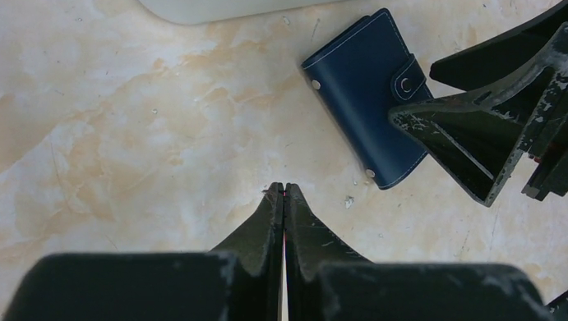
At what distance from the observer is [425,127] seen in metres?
0.207

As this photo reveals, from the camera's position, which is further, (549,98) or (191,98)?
(191,98)

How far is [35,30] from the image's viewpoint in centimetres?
16.4

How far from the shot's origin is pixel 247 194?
21.5 cm

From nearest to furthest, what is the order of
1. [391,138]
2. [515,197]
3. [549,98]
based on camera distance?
[549,98] < [391,138] < [515,197]

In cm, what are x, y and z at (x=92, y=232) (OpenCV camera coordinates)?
(-9.5, 3.6, 17.7)

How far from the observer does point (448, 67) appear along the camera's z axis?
9.37 inches

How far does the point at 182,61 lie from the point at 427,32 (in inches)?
7.98

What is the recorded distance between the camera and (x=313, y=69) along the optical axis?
22.0 cm

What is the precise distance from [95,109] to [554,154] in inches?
8.75

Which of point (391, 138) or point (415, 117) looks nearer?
point (415, 117)

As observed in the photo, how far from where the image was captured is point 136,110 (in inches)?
7.30

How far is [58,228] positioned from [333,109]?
0.544 ft

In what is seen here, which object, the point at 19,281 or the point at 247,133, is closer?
the point at 19,281

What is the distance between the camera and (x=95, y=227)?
17.8 centimetres

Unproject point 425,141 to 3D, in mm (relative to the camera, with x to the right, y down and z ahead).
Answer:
(86, -12, 215)

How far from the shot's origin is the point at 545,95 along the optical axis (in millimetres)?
128

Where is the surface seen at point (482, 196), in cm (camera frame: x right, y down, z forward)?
(10.8, 2.0, 19.3)

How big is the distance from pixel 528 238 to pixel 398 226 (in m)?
0.176

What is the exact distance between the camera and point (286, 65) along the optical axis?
0.743 feet

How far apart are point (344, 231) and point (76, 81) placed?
0.606 feet

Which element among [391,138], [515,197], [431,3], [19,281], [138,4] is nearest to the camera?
[19,281]

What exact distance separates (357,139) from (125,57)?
14.7 centimetres
